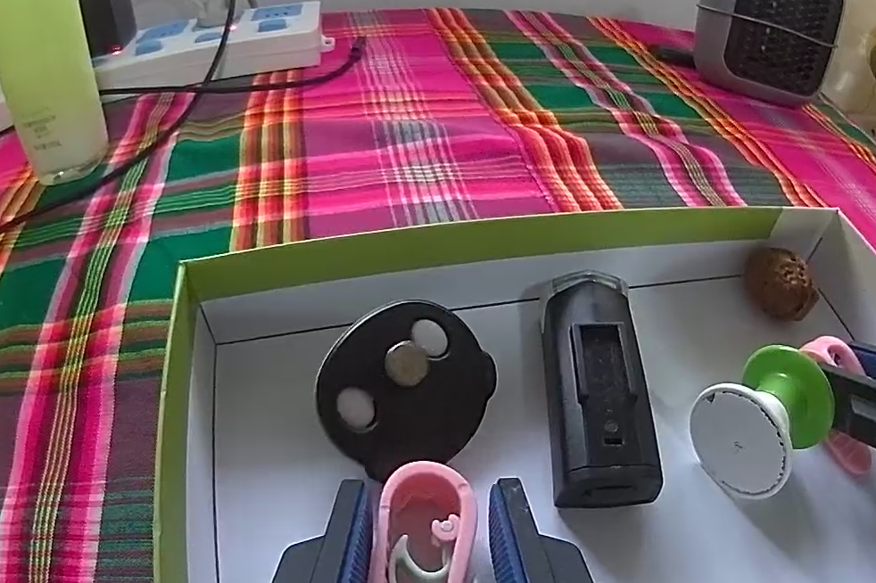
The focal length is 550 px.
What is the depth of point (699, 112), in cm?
29.3
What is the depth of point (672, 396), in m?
0.156
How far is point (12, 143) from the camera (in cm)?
25.9
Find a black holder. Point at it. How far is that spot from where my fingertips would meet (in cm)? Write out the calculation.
Where the fingertips would meet: at (427, 499), depth ~ 13.1 cm
Black holder: at (595, 402), depth ~ 13.0 cm
Ahead = object depth - fingertip depth = 13.0 - 13.1 = -0.1 cm
Right of the fingertips ~ 4.1 cm
Down from the fingertips ~ -2.4 cm
Total distance = sqrt(ahead**2 + right**2 + down**2) = sqrt((-0.1)**2 + 4.1**2 + (-2.4)**2) = 4.8 cm
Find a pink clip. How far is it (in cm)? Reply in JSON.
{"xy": [425, 571], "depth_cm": 10.6}
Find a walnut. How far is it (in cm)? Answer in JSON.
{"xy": [782, 282], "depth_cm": 16.3}
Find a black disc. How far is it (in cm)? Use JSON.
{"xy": [403, 389], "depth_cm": 13.0}
